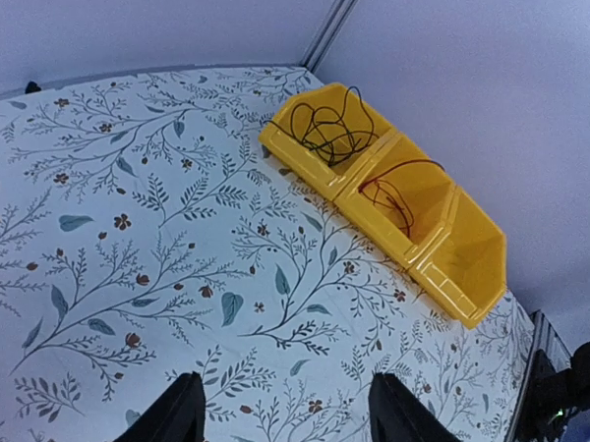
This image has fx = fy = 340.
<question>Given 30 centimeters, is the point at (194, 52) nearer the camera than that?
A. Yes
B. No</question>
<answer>B. No</answer>
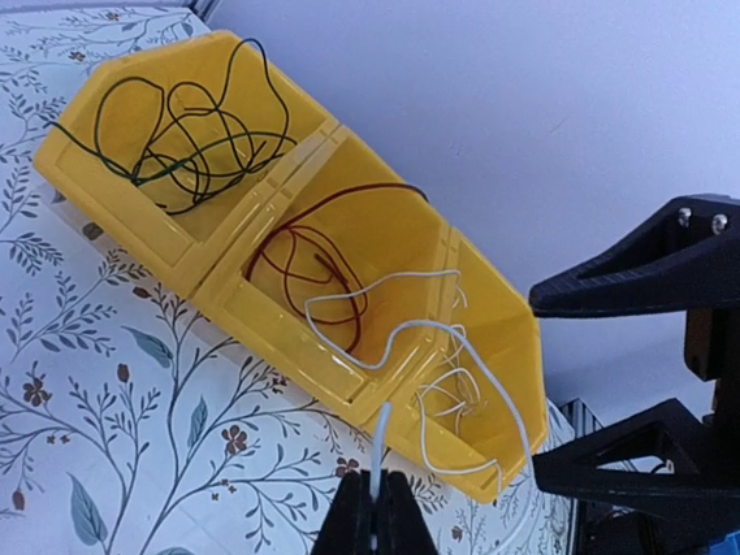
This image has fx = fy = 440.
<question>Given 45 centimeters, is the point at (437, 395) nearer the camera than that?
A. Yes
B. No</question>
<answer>A. Yes</answer>
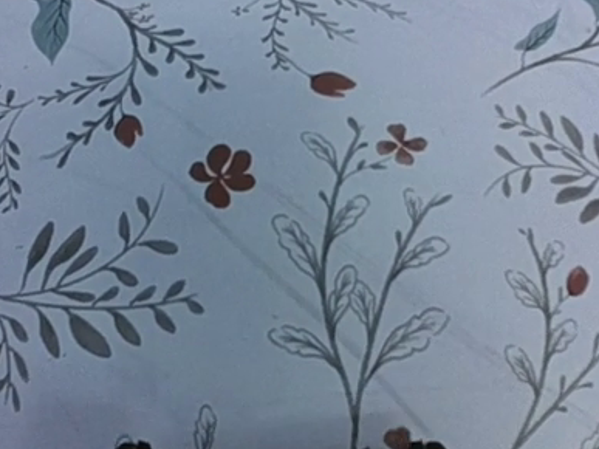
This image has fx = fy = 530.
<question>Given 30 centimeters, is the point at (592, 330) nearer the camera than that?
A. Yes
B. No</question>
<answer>A. Yes</answer>
